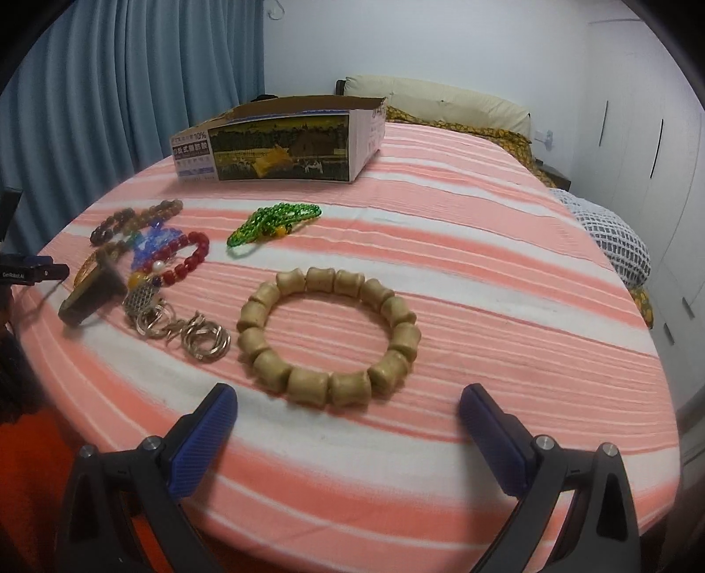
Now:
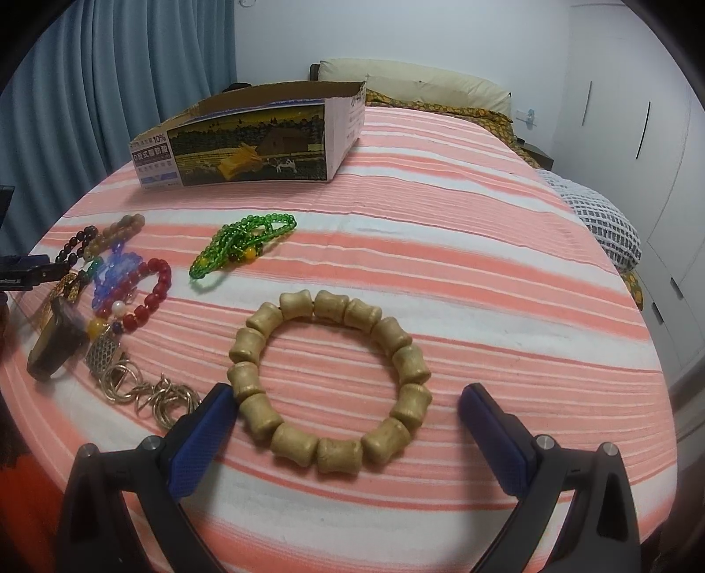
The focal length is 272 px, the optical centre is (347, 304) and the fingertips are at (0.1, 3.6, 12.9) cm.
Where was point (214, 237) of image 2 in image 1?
[249, 217]
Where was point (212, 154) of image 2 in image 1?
[248, 152]
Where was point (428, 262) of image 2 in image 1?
[432, 245]
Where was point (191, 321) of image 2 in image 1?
[226, 278]
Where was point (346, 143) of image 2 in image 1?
[367, 150]
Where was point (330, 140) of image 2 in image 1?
[353, 146]
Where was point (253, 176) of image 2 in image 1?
[284, 174]
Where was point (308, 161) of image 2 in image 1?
[333, 163]
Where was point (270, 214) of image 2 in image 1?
[299, 204]
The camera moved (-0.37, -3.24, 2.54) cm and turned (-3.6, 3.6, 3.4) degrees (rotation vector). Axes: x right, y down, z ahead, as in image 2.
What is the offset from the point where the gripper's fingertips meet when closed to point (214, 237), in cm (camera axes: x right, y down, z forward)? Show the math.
Same point in image 1: (249, 217)
Lens distortion: large, but it mostly cancels out here
Corrected for the turn = (249, 217) rotated by (3.6, -3.6, -3.4) degrees = (221, 202)
Disparity in y = 202 - 237 = -35 px
Pixels from centre = 202 - 304 = -102 px
Depth = (focal length * move down - pixels from centre * move ahead) / disparity = (272 * (-3.24) - (-102) * 2.54) / (-35) = (-881.28 - (-259.08)) / (-35) = -622.2 / (-35) = 17.8 cm
Right of the camera ~ -9.8 cm
Down from the camera ~ -4.9 cm
From the fingertips = (right, down, depth) - fingertips = (-9.8, -4.9, 17.8) - (0.1, 3.6, 12.9) = (-9.9, -8.5, 4.9) cm
Between the fingers? no
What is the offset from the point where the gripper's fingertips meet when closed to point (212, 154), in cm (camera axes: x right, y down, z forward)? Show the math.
Same point in image 1: (248, 152)
Lens distortion: too large to triangulate
Depth by eye ~ 22.8 cm
Right of the camera ~ -14.3 cm
Down from the camera ~ -15.9 cm
From the fingertips = (right, down, depth) - fingertips = (-14.3, -15.9, 22.8) - (0.1, 3.6, 12.9) = (-14.4, -19.5, 9.9) cm
Between the fingers? no
